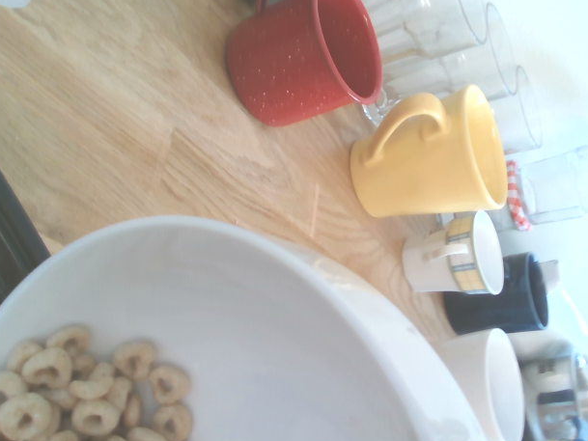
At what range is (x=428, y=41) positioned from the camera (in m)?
0.455

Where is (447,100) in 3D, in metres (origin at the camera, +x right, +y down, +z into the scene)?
(0.121, -0.095, 0.463)

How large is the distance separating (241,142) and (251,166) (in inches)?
0.68

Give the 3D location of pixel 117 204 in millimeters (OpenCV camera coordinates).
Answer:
(-88, -8, 293)

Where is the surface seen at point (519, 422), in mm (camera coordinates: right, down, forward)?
(203, 181, 529)

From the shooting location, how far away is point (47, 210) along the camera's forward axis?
0.261 m

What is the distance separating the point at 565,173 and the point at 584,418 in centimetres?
34.2

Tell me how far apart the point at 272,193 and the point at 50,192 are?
172mm

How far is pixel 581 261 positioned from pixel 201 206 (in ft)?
1.910

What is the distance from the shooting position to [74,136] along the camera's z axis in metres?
0.281

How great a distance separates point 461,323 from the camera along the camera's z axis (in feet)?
2.099

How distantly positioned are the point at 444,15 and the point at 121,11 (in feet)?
0.781

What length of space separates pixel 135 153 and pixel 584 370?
0.730 m

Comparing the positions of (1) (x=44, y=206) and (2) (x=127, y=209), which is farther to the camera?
(2) (x=127, y=209)

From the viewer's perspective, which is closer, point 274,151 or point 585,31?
point 274,151

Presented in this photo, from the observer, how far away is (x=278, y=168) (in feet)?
1.381

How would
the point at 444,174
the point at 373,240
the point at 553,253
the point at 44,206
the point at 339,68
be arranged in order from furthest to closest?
the point at 553,253 → the point at 373,240 → the point at 444,174 → the point at 339,68 → the point at 44,206

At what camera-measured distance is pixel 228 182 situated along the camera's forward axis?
1.212ft

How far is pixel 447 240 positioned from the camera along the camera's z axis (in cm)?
54.2

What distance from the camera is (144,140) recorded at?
0.317 m

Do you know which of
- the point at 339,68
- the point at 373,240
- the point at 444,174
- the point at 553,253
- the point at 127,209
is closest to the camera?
the point at 127,209

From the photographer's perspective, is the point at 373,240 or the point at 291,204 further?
the point at 373,240

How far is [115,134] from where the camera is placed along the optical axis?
0.301m
